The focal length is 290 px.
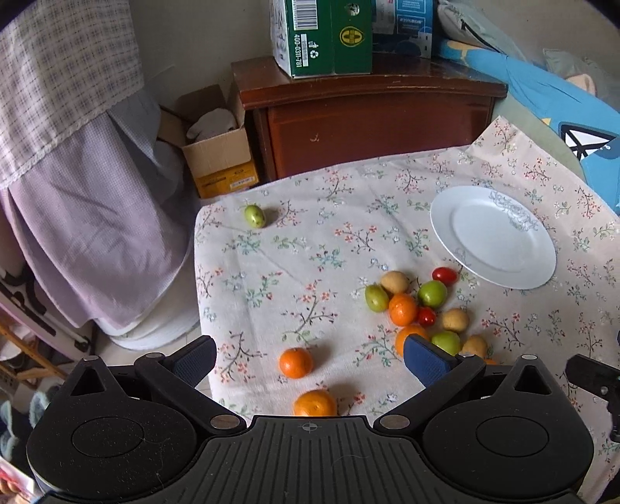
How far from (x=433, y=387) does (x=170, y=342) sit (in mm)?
696

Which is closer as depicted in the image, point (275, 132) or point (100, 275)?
point (275, 132)

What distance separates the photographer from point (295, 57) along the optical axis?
302 mm

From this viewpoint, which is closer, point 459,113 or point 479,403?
point 479,403

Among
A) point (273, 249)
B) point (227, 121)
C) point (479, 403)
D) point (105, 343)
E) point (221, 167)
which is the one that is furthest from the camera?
point (105, 343)

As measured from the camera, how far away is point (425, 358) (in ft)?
0.369

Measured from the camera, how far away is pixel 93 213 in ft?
1.239

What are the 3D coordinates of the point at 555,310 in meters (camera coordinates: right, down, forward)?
(0.305, 0.053, 0.263)

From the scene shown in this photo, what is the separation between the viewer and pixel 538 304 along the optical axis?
27.3cm

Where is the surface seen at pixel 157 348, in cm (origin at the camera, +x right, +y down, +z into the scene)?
(-38.0, 19.9, 62.6)

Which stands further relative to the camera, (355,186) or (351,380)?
(355,186)

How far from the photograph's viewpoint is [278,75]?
36.5cm

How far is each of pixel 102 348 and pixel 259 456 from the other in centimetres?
82.6

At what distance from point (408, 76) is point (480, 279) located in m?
0.304

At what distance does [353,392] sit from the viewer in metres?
0.239

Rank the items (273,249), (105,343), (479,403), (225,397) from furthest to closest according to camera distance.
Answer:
1. (105,343)
2. (273,249)
3. (225,397)
4. (479,403)

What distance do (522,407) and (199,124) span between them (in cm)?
74.0

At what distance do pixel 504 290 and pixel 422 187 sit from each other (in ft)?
0.695

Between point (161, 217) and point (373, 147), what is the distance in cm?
38.6

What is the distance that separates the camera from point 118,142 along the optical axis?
0.349 metres

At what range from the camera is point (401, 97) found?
380mm

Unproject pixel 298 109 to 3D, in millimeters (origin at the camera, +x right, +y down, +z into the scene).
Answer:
(-16, -221, 361)

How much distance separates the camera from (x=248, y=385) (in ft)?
0.812
